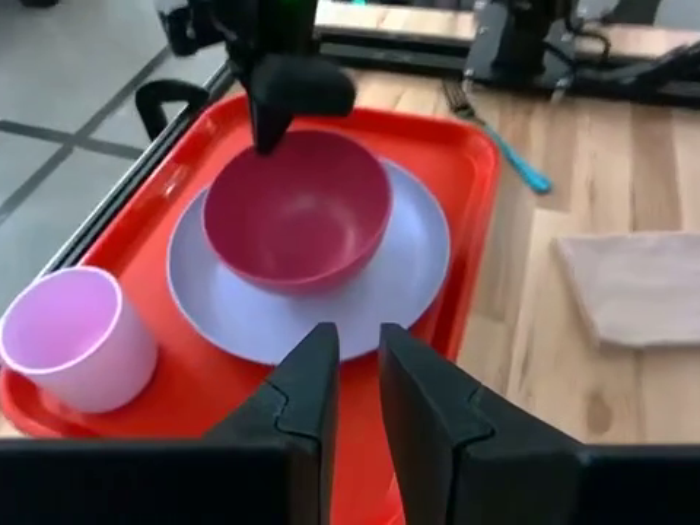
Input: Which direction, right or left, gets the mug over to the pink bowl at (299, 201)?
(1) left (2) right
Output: 2
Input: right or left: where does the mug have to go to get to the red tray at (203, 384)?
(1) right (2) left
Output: 1
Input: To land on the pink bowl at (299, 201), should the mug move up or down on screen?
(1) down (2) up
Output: 2
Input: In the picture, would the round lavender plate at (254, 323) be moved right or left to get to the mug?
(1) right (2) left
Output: 2
